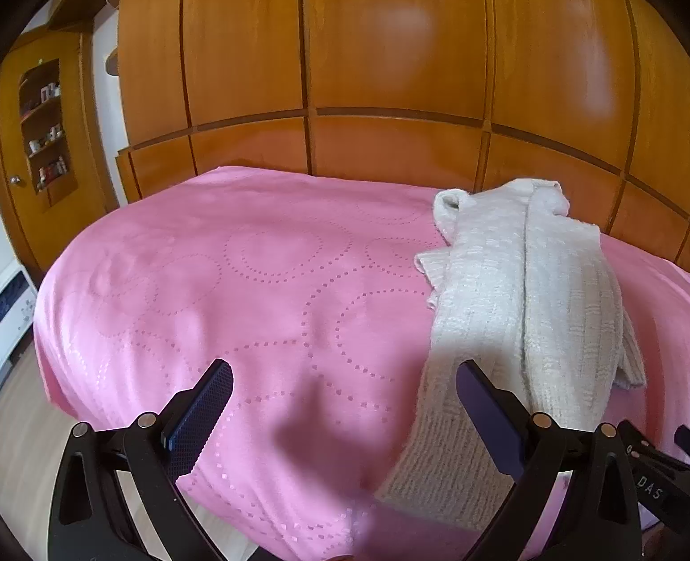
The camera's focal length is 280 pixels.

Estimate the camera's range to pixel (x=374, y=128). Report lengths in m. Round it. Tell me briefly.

About 0.50 meters from the camera.

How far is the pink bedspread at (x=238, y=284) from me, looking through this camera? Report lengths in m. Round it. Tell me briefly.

Looks like 0.26 meters.

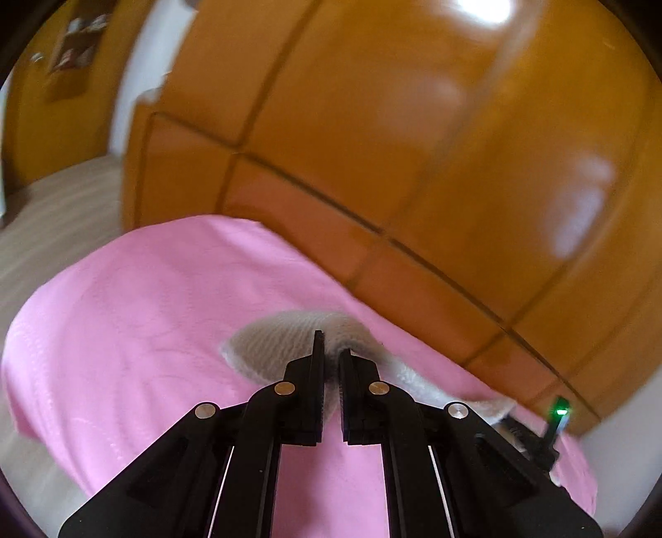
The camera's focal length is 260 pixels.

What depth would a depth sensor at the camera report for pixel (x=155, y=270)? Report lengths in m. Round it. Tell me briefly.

Maybe 0.33 meters.

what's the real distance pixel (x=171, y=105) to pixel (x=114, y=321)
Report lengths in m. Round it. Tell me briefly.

Best guess: 0.58 meters.

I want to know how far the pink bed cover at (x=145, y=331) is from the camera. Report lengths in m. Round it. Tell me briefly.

The depth is 0.26 meters.

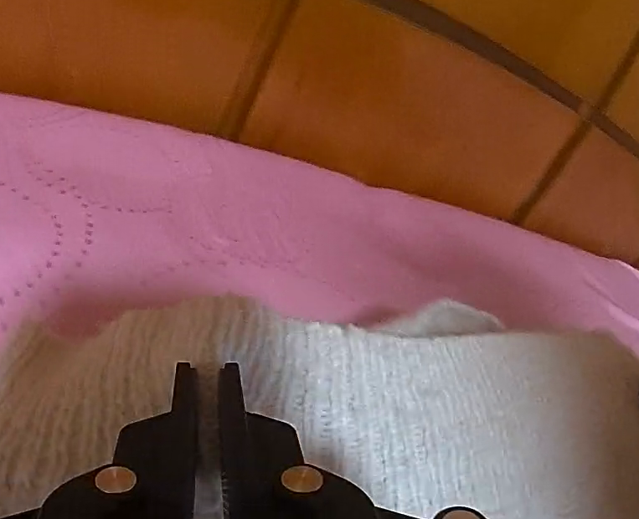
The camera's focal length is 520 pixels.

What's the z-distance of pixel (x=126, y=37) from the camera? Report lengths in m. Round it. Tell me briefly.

I'd say 0.33 meters.

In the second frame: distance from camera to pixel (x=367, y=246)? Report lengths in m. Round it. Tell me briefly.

I'd estimate 0.50 meters.

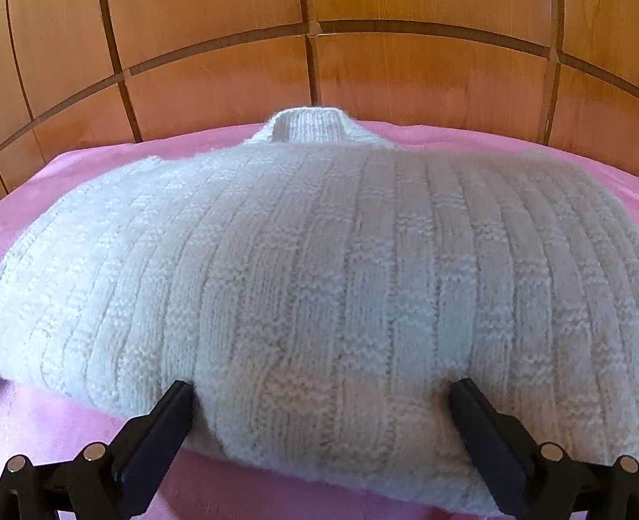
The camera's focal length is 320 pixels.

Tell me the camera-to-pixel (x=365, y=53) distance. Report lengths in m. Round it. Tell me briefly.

Close to 0.43 meters.

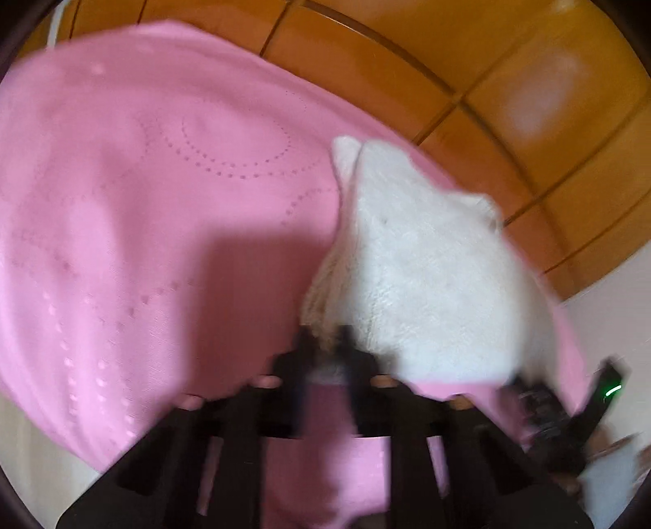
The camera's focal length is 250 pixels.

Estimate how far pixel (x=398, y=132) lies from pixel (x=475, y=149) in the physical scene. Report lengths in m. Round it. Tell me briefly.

Straight line: 0.19 meters.

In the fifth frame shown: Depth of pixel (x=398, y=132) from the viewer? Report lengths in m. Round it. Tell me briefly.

Close to 0.48 meters.

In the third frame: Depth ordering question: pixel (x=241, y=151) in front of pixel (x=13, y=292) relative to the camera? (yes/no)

no

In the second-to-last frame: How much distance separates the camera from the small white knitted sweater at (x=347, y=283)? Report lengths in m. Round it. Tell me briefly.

Close to 0.12 meters.

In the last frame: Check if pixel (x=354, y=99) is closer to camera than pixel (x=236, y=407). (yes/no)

no

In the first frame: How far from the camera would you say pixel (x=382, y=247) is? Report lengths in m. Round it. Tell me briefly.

0.31 meters.

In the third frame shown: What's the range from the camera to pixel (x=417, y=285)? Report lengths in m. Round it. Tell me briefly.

It's roughly 0.37 meters from the lens.

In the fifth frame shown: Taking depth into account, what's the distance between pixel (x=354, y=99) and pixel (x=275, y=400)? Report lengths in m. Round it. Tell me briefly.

I get 0.54 meters.

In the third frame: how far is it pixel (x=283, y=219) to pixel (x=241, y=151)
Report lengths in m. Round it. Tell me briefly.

That's roughly 0.08 meters.

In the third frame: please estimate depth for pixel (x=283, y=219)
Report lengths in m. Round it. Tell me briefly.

Somewhere near 0.35 meters.

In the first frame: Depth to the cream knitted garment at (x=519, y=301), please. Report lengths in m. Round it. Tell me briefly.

0.18 meters from the camera.

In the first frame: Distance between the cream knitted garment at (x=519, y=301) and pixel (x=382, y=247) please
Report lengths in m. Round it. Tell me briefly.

0.17 meters or so.

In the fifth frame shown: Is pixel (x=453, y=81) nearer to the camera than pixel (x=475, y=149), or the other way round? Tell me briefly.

The closer one is pixel (x=453, y=81).

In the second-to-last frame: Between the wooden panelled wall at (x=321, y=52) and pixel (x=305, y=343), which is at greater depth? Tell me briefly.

My answer is the wooden panelled wall at (x=321, y=52).

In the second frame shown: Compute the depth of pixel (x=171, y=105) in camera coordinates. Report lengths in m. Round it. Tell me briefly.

Its depth is about 0.47 meters.

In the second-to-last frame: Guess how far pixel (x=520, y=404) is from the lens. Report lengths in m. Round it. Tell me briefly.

I'd say 0.09 meters.

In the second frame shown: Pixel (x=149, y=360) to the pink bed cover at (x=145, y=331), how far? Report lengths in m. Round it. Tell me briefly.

Looks like 0.04 meters.

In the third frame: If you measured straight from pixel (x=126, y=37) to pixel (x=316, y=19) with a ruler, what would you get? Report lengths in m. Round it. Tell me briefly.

I'd say 0.14 meters.

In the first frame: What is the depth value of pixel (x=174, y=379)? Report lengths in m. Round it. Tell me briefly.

The camera is 0.18 meters from pixel (x=174, y=379).

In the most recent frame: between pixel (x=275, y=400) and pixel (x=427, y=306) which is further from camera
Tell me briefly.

I'd go with pixel (x=427, y=306).

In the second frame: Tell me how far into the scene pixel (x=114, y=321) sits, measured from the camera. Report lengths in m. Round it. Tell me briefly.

Around 0.24 meters.

